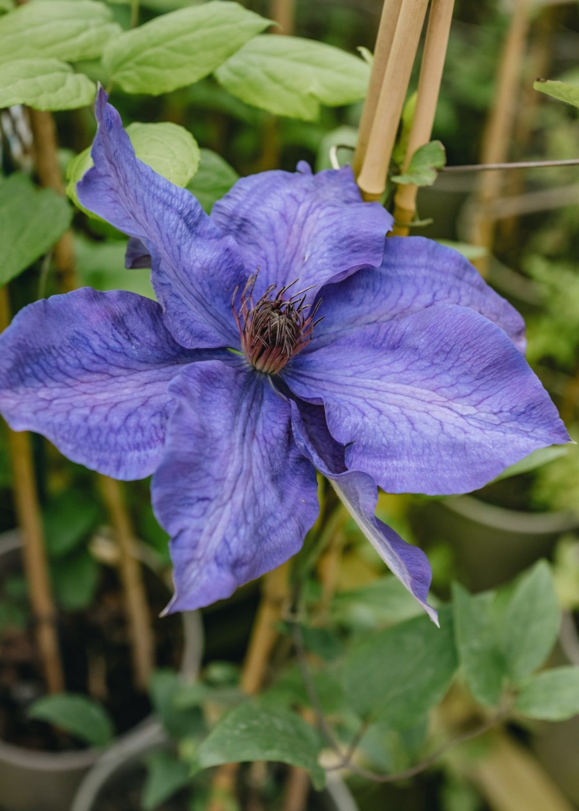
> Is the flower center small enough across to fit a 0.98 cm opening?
No
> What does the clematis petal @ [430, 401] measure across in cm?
~4.8 cm
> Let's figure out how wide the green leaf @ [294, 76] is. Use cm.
~2.5 cm
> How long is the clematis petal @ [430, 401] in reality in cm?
~7.3 cm
